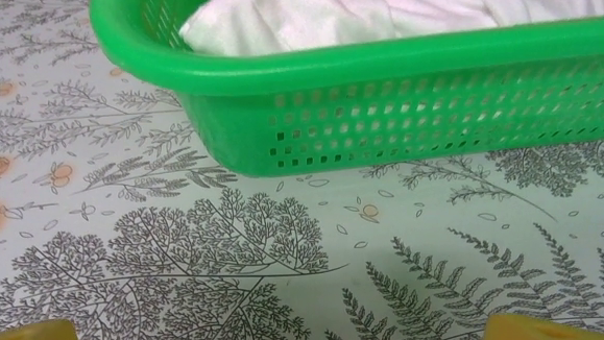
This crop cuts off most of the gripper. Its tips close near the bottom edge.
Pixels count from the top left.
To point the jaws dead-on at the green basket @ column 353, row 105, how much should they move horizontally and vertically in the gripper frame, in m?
0.03 meters to the right; 0.03 meters up.

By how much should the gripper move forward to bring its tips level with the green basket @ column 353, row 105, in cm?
10 centimeters.

